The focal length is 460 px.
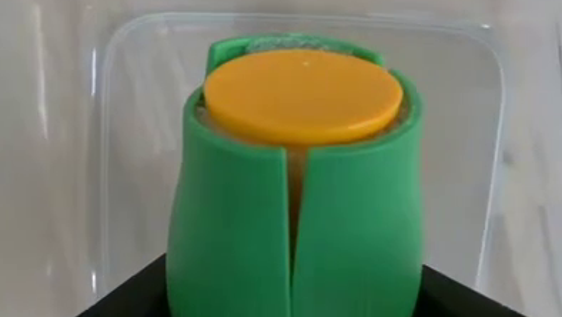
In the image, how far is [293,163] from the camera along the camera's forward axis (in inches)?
2.62

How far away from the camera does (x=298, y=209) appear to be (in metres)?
0.067

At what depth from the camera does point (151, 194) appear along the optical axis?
0.142 meters

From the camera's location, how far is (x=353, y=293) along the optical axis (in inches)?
2.79

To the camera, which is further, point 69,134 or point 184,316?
point 69,134

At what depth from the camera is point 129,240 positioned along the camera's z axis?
0.144 m

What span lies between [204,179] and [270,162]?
1.1cm

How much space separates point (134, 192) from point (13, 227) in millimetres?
44

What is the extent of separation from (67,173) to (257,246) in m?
0.098

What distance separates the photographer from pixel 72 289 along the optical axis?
146 millimetres

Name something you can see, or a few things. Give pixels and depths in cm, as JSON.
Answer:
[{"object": "tub", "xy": [20, 147], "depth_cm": 14.0}]

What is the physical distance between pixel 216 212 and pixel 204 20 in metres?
0.084

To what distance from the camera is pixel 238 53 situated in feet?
0.295

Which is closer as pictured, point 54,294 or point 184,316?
point 184,316

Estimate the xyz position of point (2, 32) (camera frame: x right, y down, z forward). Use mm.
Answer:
(-86, -39, 137)

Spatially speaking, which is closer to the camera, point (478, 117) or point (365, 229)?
point (365, 229)

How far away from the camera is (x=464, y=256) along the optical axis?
14.3 cm

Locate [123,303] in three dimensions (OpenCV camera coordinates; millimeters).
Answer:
(-26, 24, 74)
